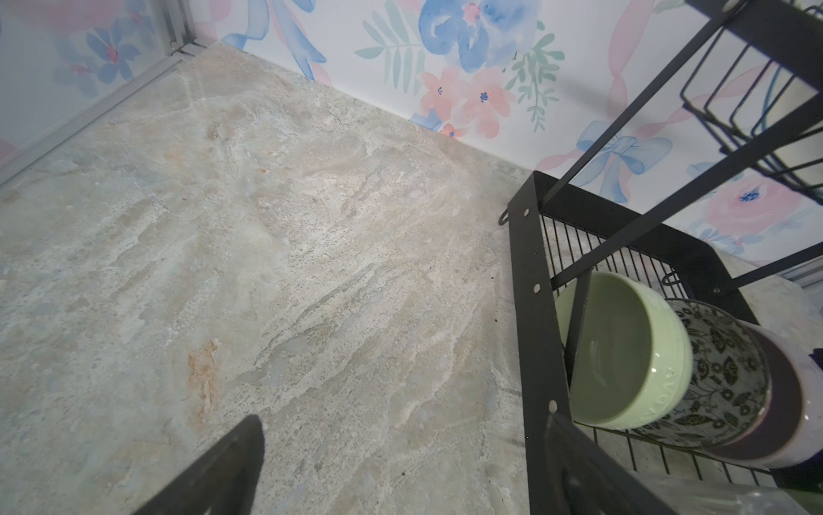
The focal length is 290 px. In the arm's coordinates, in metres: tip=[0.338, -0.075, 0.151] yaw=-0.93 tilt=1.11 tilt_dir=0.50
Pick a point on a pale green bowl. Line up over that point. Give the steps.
Pale green bowl: at (632, 362)
Where the gripper would land: (344, 462)
Error right in the picture ≈ 0.176 m
Error up in the picture ≈ 0.050 m
Picture right, in the arm's axes = (cos(yaw), sin(yaw)) = (cos(-0.93), sin(-0.93)) = (0.598, -0.802)
Picture up, in the arm's axes = (-sin(yaw), cos(yaw)) = (0.802, 0.598)
Move = error right · picture right + error up · picture up = 0.176 · (0.598, -0.802) + 0.050 · (0.802, 0.598) = (0.145, -0.111) m
New position = tip + move = (0.338, -0.075) + (0.145, -0.111) = (0.483, -0.186) m
Length of the move = √(0.145² + (-0.111)²) = 0.183 m
Lined up before the move (within 0.02 m)? 0.183 ≥ 0.02, so no
